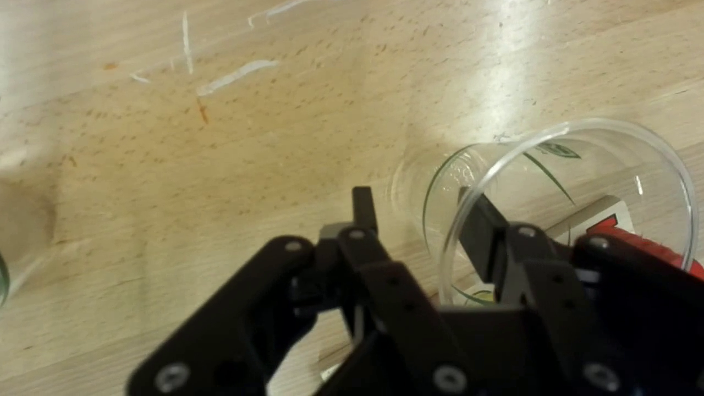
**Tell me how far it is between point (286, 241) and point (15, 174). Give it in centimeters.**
Around 16.0 centimeters.

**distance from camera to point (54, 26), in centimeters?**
That's 18.1 centimeters.

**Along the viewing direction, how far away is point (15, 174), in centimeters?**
Roughly 19.3 centimeters from the viewpoint.

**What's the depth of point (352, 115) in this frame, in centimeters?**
I'd say 21.6 centimeters.

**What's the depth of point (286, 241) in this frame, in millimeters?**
Its depth is about 125 millimeters.

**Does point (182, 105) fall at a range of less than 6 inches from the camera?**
no

